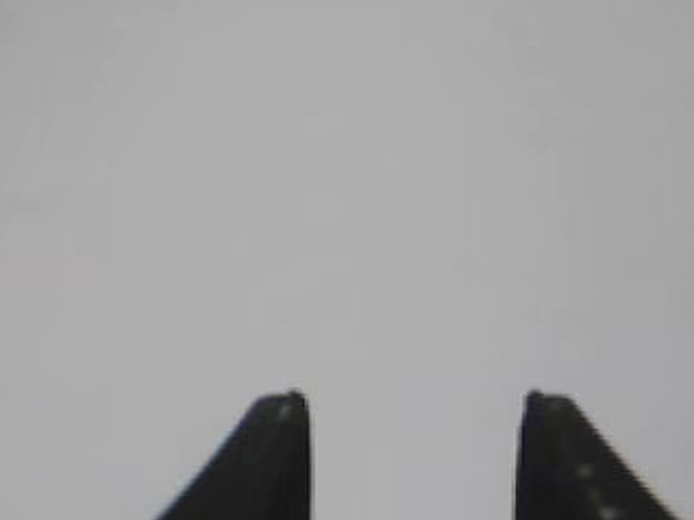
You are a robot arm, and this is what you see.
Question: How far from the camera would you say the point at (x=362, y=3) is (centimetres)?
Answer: It's about 53.7 centimetres away.

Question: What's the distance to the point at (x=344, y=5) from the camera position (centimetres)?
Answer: Roughly 53.7 centimetres.

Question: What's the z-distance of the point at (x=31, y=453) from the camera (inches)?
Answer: About 15.8 inches.

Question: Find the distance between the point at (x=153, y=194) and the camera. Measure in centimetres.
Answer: The point at (x=153, y=194) sits about 47.1 centimetres away.

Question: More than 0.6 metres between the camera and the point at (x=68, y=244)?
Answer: Nope

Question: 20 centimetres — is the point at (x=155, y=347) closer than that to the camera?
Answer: Nope

